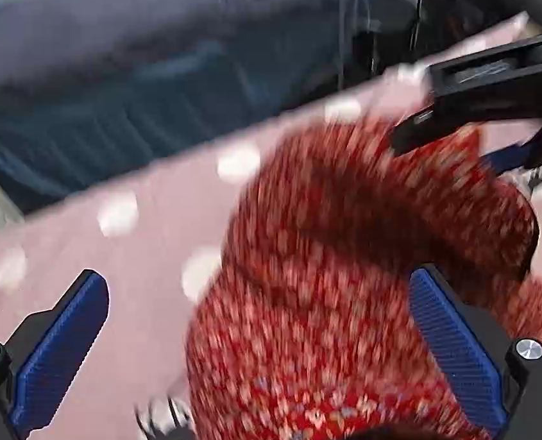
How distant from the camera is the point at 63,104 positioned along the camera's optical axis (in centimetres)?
102.9

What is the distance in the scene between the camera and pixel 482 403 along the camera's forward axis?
7.6 cm

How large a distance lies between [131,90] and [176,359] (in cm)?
84.0

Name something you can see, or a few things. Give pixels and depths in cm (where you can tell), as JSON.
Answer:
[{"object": "red floral garment", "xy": [356, 303]}, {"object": "dark blue cover", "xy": [144, 59], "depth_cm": 97.1}, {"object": "pink polka-dot table cover", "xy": [106, 271]}]

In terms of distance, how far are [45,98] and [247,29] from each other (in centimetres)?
63.6

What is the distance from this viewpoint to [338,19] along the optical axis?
3.257ft

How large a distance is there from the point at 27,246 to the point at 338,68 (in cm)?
100.1

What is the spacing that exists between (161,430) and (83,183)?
1100mm

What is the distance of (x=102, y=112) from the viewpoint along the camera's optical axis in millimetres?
1080

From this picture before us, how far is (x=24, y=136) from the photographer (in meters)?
1.09

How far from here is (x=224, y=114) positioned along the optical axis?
3.900 ft

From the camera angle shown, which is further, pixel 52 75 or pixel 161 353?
pixel 52 75

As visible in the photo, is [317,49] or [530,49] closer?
[530,49]

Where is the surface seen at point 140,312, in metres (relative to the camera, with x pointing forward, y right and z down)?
(0.496, -0.169, 0.125)

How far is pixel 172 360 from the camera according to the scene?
45.7cm

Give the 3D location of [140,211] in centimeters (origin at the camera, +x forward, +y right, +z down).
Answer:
(58.6, -19.9, -0.9)

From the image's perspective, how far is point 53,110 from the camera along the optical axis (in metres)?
1.04

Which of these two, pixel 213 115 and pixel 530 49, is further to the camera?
pixel 213 115
